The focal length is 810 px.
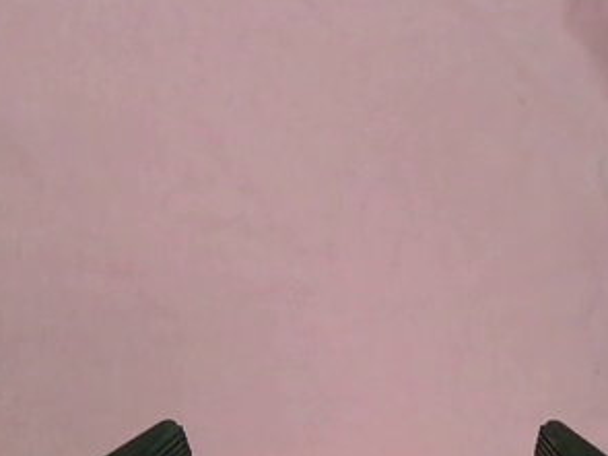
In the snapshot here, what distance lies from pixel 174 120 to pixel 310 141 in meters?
0.072

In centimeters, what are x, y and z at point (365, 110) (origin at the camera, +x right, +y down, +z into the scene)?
(3.3, -6.1, 43.6)

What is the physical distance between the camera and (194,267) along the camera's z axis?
34.5 centimetres

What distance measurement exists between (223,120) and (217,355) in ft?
0.359

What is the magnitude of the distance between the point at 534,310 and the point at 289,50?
0.659ft

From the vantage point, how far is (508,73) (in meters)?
0.524

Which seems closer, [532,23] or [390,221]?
[390,221]

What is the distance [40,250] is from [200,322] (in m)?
0.068

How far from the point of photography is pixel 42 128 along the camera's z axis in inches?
12.89

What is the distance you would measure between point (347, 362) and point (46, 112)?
16.4 centimetres

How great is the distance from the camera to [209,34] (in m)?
0.391

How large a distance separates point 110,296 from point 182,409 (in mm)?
52

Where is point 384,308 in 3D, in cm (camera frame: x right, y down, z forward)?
(4.0, 4.0, 39.7)

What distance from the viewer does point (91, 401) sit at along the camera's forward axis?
0.983 ft

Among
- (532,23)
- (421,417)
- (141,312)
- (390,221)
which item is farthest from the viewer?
(532,23)

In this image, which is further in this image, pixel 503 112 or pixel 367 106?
pixel 503 112

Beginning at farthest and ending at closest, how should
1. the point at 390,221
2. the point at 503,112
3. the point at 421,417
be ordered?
the point at 503,112
the point at 390,221
the point at 421,417

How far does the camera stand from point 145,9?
375mm

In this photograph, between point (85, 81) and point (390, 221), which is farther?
point (390, 221)

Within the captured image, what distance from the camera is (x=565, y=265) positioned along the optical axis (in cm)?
49.5

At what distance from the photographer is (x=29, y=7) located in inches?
13.48

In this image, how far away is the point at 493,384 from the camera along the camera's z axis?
42.3 centimetres

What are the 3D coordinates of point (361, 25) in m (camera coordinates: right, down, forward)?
(0.033, -0.109, 0.456)
